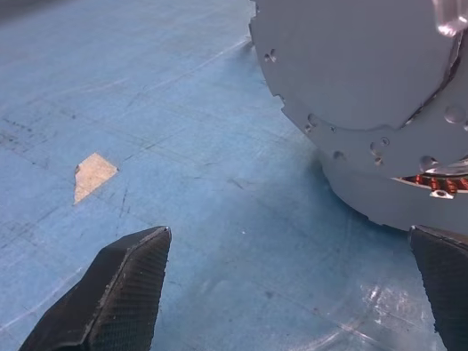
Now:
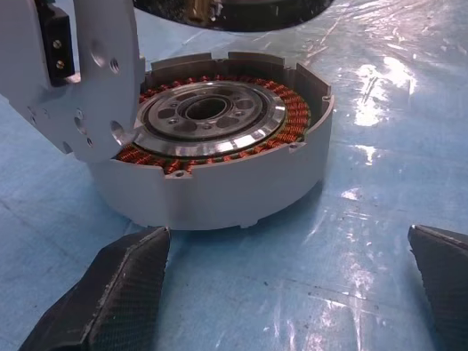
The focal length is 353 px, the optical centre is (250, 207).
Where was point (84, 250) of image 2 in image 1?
[319, 234]
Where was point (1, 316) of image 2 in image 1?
[273, 278]
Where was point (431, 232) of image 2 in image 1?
on the gripper
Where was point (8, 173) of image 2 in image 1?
[227, 154]
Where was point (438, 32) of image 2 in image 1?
out of view
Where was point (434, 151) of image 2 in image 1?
out of view
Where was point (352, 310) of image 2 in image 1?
out of view
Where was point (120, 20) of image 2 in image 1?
out of view
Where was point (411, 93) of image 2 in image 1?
out of view
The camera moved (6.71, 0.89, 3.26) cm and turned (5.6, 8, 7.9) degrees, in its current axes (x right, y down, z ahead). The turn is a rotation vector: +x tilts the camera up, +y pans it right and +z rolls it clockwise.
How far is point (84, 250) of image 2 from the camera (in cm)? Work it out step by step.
Same point in image 1: (319, 234)
Lens distortion: small
Corrected for the turn = (319, 234) rotated by (-5.6, -8, -7.9) degrees = (275, 262)
Parallax in x = 275 − 84 = 191 px
Pixels from centre = 275 − 250 = 25 px
Depth = (focal length × move right − pixels from centre × move ahead) / parallax = (353 × 6.71 − 25 × 3.26) / 191 = (2368.63 − 81.5) / 191 = 2287.13 / 191 = 12.0 cm
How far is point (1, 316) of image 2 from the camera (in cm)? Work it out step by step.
Same point in image 1: (273, 278)
Lens distortion: small
Corrected for the turn = (273, 278) rotated by (-5.6, -8, -7.9) degrees = (236, 314)
Parallax in x = 236 − 1 = 235 px
Pixels from centre = 236 − 250 = -14 px
Depth = (focal length × move right − pixels from centre × move ahead) / parallax = (353 × 6.71 − (-14) × 3.26) / 235 = (2368.63 − (-45.64)) / 235 = 2414.27 / 235 = 10.3 cm
